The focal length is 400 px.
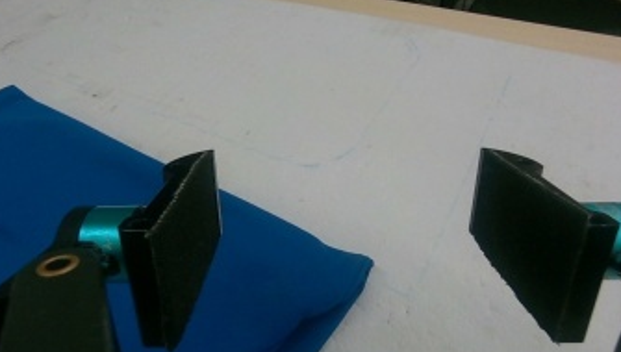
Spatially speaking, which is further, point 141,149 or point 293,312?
point 141,149

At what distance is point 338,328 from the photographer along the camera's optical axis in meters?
0.19

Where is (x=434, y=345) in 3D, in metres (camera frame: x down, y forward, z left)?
(0.075, 0.177, -0.055)

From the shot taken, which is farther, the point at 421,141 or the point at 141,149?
the point at 141,149

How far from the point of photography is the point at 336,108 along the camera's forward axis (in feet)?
0.98

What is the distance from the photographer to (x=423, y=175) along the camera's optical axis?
0.805 feet

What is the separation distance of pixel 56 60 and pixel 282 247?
0.34 meters

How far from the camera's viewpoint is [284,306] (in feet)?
0.61

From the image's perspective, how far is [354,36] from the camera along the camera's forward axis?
367 millimetres

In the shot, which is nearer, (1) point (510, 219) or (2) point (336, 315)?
(1) point (510, 219)

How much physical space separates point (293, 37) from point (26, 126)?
0.23 meters

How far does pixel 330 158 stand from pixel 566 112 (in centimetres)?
16.2

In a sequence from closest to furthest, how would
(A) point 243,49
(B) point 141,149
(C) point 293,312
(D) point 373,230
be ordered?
(C) point 293,312 < (D) point 373,230 < (B) point 141,149 < (A) point 243,49

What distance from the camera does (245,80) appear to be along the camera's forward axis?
1.096ft

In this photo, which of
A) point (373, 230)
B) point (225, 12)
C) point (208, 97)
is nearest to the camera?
point (373, 230)

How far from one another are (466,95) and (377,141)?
81 mm

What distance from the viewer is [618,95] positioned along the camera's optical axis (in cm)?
27.9

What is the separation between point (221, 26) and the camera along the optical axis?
1.336ft

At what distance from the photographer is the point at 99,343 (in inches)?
1.96

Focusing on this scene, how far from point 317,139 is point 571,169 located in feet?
0.51

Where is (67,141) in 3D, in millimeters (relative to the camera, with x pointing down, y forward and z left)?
(-25, 291, 178)

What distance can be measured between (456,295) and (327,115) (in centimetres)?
15.3

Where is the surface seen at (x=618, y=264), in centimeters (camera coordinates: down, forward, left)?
(1.6, 7.3, -5.6)
